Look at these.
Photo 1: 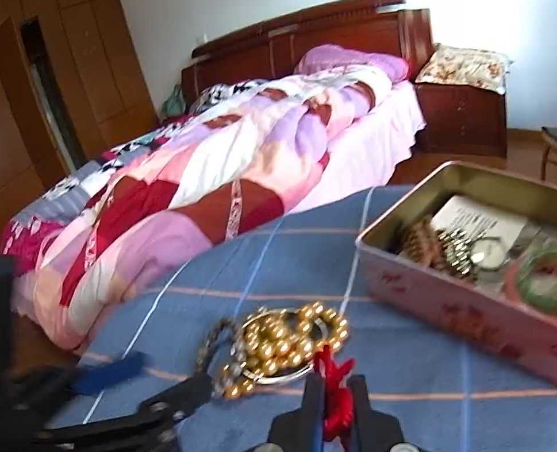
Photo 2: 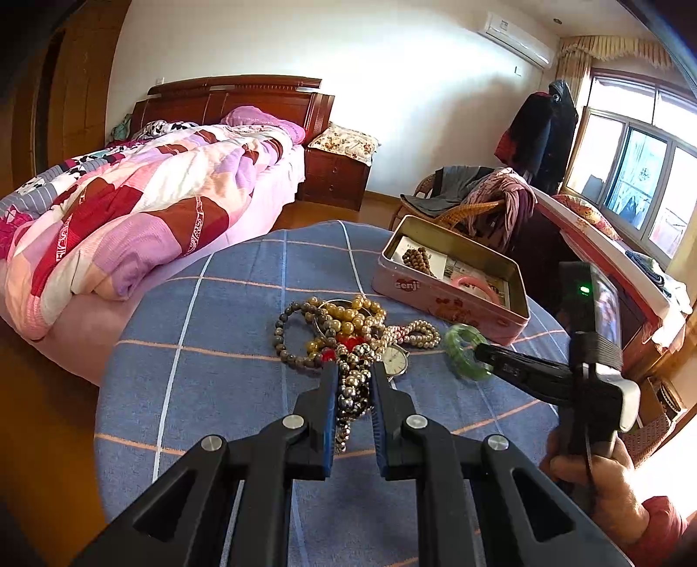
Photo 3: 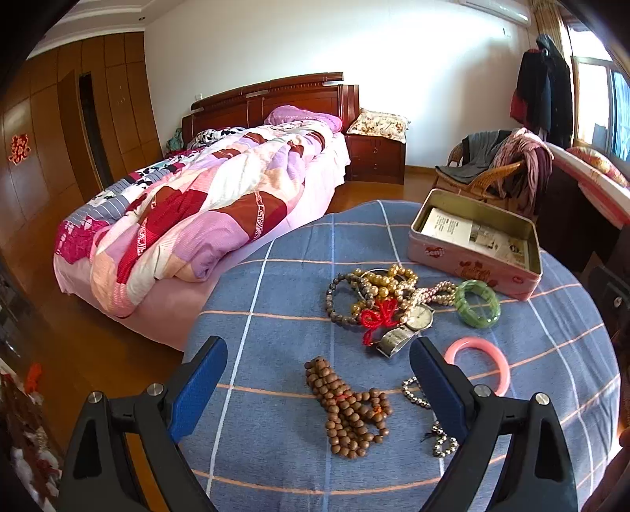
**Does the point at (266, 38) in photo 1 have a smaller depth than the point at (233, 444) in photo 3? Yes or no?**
No.

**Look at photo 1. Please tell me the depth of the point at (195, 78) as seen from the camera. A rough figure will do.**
2.8 m.

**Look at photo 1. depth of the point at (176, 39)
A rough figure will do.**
2.9 m.

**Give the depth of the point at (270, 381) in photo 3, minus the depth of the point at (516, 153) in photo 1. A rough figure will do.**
-1.6 m.

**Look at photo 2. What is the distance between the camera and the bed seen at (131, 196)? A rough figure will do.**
0.5 m.

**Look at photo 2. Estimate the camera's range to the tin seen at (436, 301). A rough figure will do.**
0.3 m.

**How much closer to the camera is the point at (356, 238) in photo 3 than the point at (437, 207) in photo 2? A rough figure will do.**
0.9 m.

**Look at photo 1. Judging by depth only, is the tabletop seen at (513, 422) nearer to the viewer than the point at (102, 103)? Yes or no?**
Yes.

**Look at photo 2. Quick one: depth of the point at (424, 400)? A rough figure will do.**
0.2 m.

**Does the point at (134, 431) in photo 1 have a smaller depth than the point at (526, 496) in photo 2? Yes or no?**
No.

